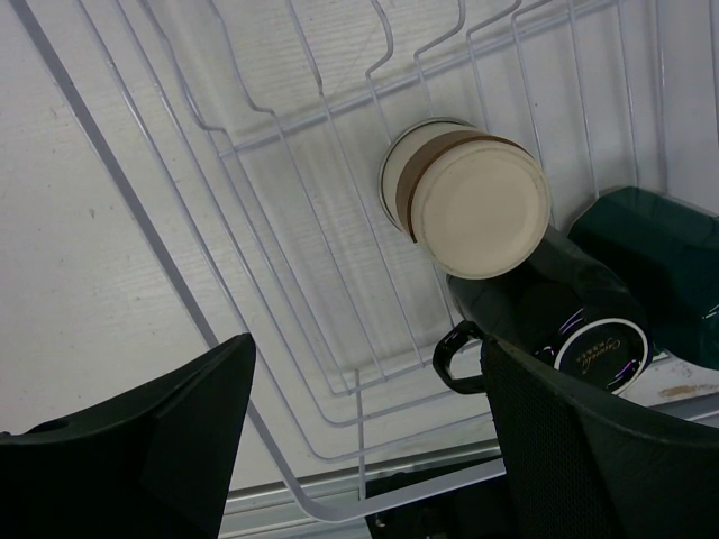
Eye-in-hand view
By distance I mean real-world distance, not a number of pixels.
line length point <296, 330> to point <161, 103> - 18 cm
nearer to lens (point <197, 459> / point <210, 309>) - Point <197, 459>
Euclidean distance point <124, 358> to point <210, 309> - 9 cm
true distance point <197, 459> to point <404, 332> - 25 cm
